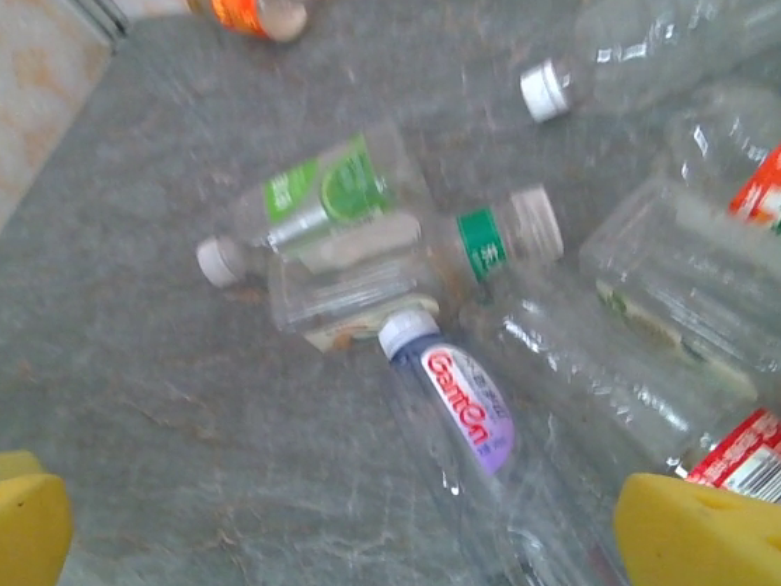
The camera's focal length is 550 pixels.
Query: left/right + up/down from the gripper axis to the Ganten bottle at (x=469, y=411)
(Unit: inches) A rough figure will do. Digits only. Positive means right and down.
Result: +2, +3
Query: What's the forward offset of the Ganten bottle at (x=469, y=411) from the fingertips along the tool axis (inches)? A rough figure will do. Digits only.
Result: 5
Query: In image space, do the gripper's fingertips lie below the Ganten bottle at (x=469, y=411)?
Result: yes
